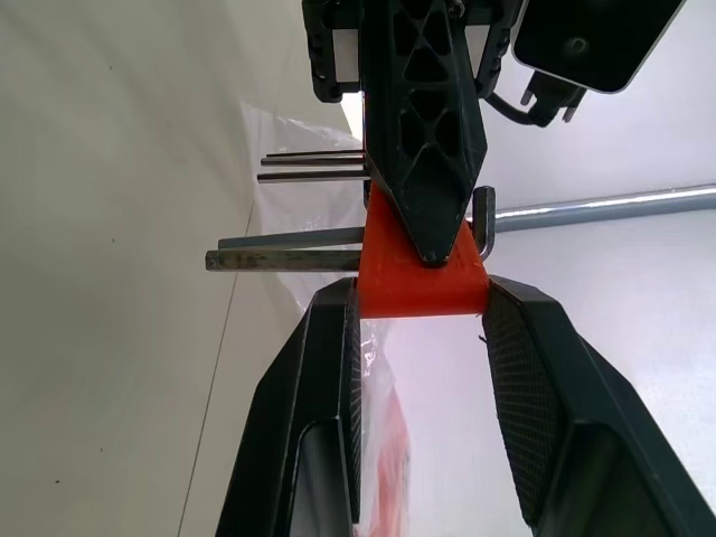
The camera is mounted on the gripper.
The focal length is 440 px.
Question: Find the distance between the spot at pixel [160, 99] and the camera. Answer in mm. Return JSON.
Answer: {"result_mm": 282}

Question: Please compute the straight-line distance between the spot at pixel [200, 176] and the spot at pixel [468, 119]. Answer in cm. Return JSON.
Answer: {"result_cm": 26.0}

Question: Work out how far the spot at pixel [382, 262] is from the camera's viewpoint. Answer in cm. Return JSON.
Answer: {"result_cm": 9.4}

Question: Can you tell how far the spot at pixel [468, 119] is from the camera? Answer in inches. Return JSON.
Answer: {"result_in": 3.7}

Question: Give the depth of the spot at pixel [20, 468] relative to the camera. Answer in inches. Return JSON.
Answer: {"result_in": 6.6}

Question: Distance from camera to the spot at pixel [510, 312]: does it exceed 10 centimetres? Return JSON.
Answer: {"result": false}

